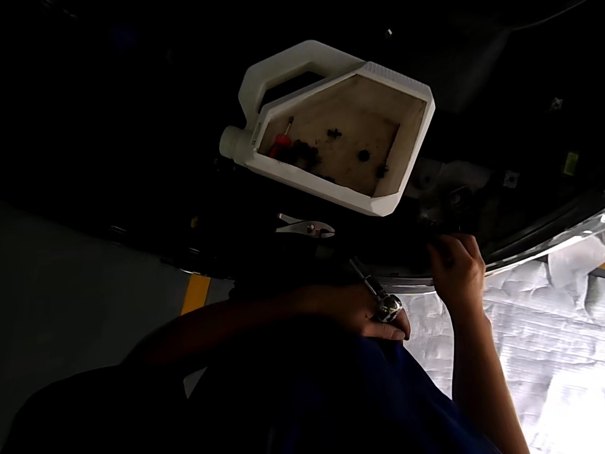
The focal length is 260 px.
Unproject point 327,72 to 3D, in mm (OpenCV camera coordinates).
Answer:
(38, -235, 398)

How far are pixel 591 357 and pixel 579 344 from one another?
4.31 inches

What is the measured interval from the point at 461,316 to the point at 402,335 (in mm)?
137

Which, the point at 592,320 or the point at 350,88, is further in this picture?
the point at 592,320

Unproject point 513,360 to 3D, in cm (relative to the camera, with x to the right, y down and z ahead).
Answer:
(117.3, 74.5, 145.7)

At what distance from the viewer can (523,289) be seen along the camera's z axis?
1404 mm

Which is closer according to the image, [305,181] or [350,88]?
[305,181]

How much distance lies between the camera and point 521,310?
1426 mm

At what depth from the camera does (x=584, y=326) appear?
57.08 inches

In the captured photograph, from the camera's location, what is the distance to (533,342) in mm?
1471

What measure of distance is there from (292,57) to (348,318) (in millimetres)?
373

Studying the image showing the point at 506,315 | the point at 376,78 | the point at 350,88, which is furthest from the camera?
the point at 506,315

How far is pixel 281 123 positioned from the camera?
0.45 meters

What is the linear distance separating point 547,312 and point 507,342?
271mm

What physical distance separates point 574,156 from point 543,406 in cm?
181.4

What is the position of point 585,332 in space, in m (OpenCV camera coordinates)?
(1.577, 0.588, 1.457)

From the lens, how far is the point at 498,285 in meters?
1.40

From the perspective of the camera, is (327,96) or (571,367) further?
(571,367)

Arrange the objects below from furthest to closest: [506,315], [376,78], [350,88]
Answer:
[506,315]
[350,88]
[376,78]

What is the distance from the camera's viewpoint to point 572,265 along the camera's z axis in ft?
4.60

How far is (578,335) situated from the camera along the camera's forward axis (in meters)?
1.46

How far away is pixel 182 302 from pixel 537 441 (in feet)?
7.20

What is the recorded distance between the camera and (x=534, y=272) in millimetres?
1398
